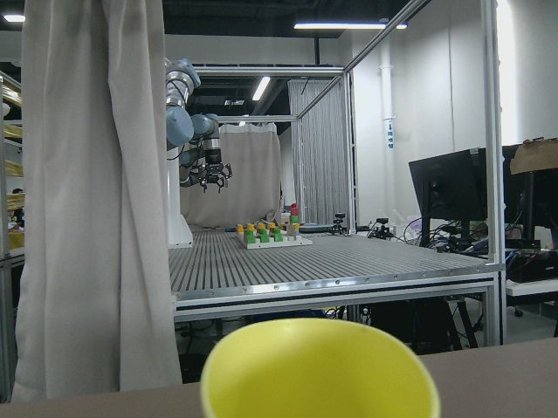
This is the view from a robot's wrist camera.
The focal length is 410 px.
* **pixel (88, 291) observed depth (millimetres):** 885
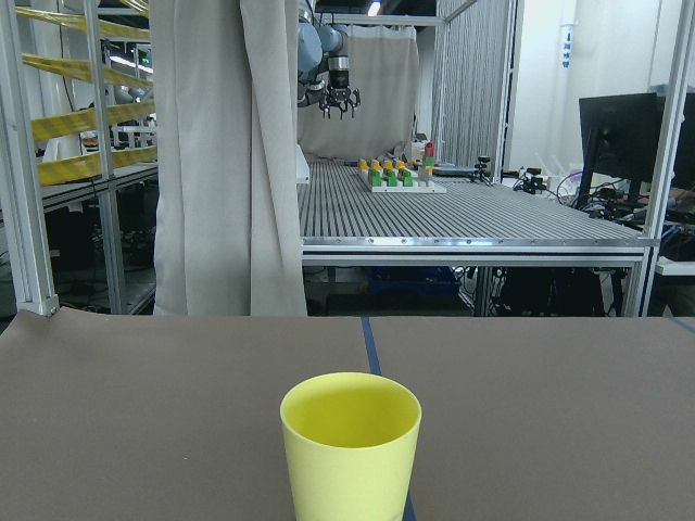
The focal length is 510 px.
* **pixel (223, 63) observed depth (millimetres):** 1064
